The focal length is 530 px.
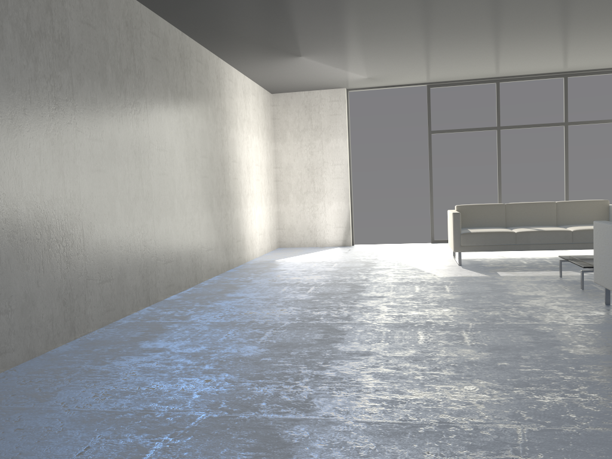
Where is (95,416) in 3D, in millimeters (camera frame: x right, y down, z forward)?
(-863, 765, 2170)

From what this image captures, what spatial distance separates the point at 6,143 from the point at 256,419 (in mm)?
2038

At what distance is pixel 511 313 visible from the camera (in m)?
3.60

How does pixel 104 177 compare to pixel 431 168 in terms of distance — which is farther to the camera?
pixel 431 168

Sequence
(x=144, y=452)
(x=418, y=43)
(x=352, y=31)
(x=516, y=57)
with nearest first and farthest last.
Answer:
(x=144, y=452), (x=352, y=31), (x=418, y=43), (x=516, y=57)

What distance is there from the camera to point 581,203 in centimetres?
614

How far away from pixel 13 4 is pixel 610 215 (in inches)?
240

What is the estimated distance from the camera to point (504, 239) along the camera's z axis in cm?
576

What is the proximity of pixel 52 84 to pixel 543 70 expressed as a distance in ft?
22.2

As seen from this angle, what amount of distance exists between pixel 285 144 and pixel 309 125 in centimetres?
50

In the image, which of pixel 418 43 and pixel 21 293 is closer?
pixel 21 293

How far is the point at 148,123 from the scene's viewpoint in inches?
175

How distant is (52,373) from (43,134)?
1.40 meters

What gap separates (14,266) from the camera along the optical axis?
2.90 meters

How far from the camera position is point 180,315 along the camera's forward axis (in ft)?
13.1

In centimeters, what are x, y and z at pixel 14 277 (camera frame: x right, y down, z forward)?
(-159, 26, 290)

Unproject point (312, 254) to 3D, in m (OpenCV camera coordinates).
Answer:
(0.09, 0.36, 7.53)

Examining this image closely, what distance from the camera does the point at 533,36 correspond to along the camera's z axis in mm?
5880

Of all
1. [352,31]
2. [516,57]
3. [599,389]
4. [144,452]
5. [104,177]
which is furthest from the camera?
[516,57]

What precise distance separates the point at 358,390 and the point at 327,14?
368cm

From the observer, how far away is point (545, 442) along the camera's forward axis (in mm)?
1789

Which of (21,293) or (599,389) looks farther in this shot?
(21,293)

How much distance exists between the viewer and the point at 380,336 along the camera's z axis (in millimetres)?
3181
